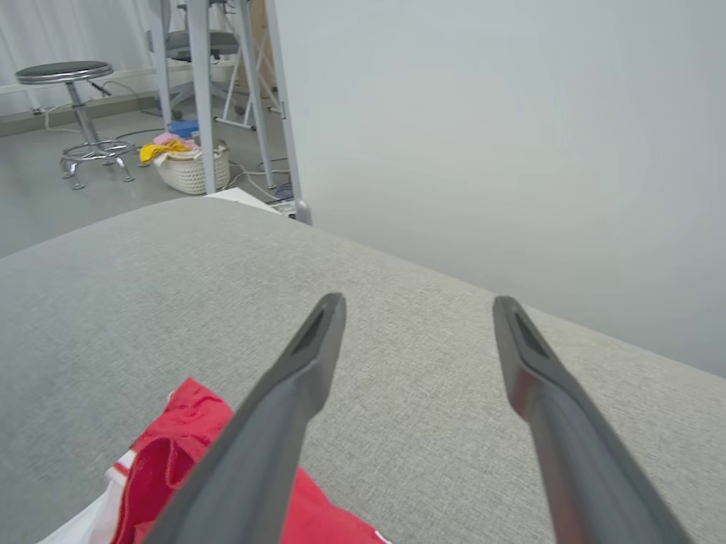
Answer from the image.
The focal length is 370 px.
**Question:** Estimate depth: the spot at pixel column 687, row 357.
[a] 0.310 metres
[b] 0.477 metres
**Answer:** b

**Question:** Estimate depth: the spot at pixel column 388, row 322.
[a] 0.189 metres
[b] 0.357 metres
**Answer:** b

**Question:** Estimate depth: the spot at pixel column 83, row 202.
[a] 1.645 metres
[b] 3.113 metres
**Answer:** a

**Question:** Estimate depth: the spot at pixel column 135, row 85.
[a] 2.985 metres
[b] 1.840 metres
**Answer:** a

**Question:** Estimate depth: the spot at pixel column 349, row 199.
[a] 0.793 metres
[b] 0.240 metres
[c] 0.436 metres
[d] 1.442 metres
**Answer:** a

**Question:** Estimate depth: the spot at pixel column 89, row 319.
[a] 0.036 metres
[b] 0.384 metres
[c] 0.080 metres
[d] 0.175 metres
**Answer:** b

